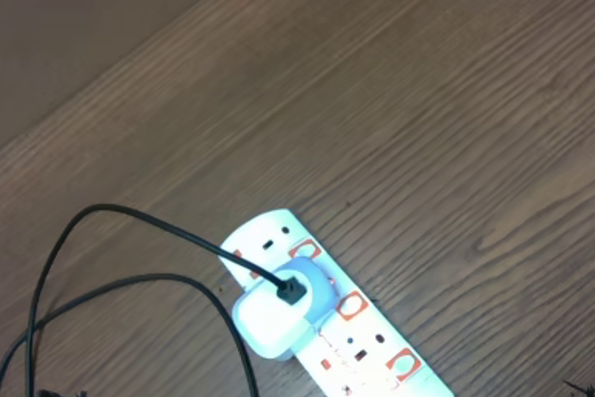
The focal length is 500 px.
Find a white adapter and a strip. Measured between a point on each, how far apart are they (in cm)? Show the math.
White adapter: at (266, 317), depth ≈ 32.7 cm
Strip: at (343, 340), depth ≈ 34.5 cm
Gap in the image plane ≈ 5.4 cm
Depth gap = 34.5 − 32.7 = 1.8 cm
Distance = √(gap in the image plane² + depth gap²) = √(5.4² + 1.8²) = 5.7 cm
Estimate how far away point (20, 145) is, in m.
0.496
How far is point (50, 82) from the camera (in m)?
0.484
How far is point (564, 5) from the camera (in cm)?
43.0
